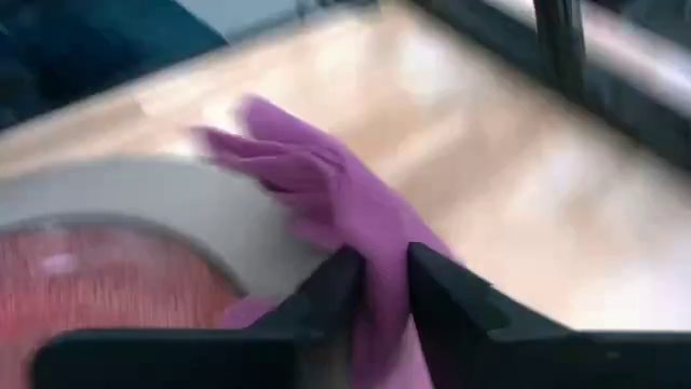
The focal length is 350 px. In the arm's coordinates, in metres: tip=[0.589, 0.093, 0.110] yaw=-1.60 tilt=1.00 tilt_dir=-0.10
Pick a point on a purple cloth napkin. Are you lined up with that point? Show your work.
Purple cloth napkin: at (349, 211)
Going straight down, the gripper lands at: (380, 255)
Error right in the image ~ -0.010 m
Error up in the image ~ 0.009 m
Image right, in the arm's axes = (cos(yaw), sin(yaw)) = (cos(-1.60), sin(-1.60)) = (-0.029, -1.000)
Image up, in the arm's axes = (-sin(yaw), cos(yaw)) = (1.000, -0.029)
Move = error right * image right + error up * image up = -0.010 * (-0.029, -1.000) + 0.009 * (1.000, -0.029) = (0.009, 0.010) m
Goal = tip + move = (0.589, 0.093) + (0.009, 0.010) = (0.598, 0.103) m
Length of the move = sqrt(0.009**2 + 0.010**2) = 0.013 m
Lined up (within 0.02 m)? 0.013 < 0.02, so yes
